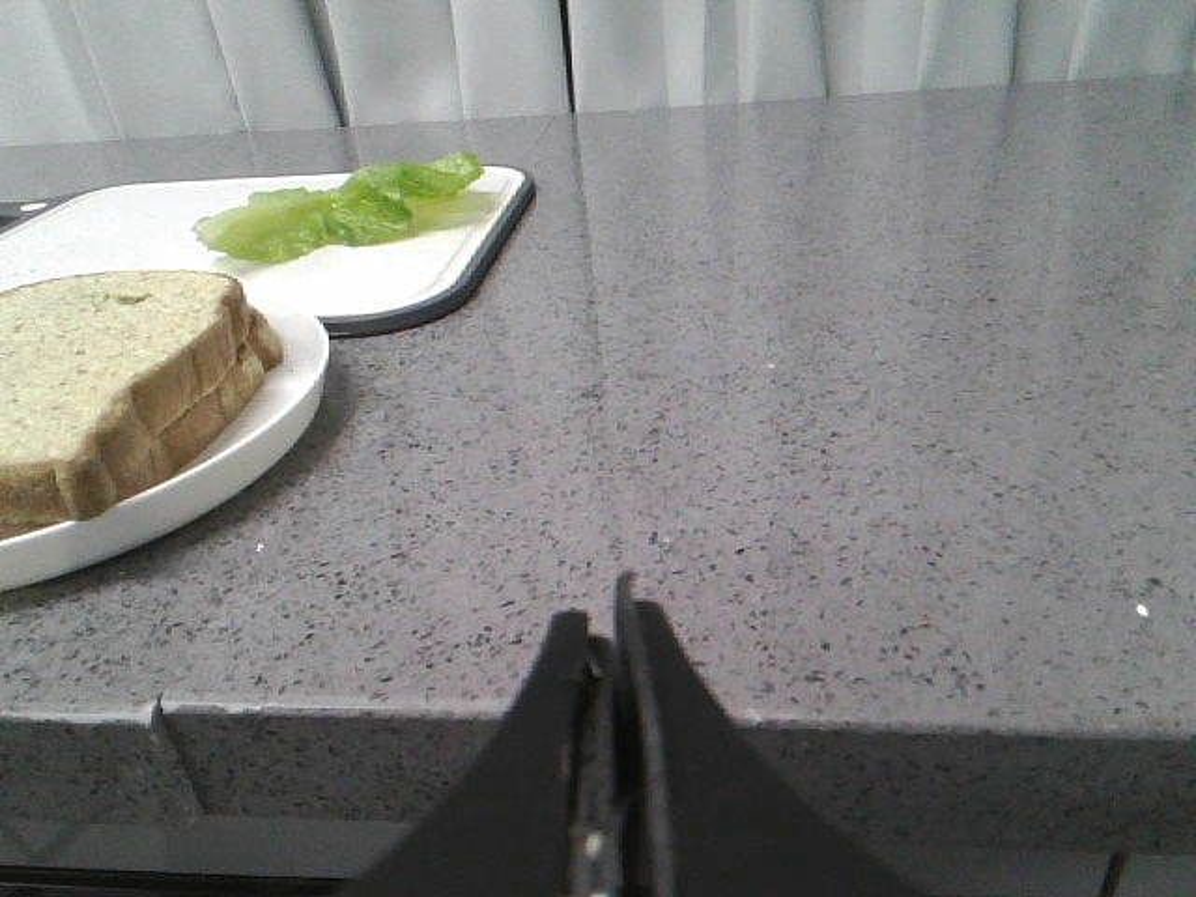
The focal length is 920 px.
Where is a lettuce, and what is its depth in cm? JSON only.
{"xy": [281, 225], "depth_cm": 46.6}
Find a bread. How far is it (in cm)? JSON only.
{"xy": [126, 365], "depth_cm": 28.0}
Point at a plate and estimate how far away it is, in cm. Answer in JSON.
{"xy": [281, 412], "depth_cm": 28.7}
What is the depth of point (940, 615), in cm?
21.5
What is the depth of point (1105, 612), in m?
0.212
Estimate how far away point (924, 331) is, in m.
0.347
